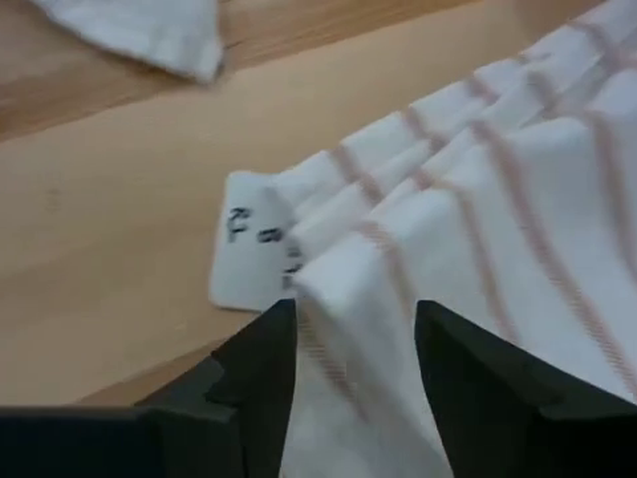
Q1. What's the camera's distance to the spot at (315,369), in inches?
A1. About 5.7 inches

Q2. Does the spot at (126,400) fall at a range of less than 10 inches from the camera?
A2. Yes

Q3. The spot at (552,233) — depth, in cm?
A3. About 16.2 centimetres

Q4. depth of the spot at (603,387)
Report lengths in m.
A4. About 0.157 metres

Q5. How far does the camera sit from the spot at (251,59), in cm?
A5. About 16.7 centimetres

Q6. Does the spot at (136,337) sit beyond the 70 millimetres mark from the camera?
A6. Yes

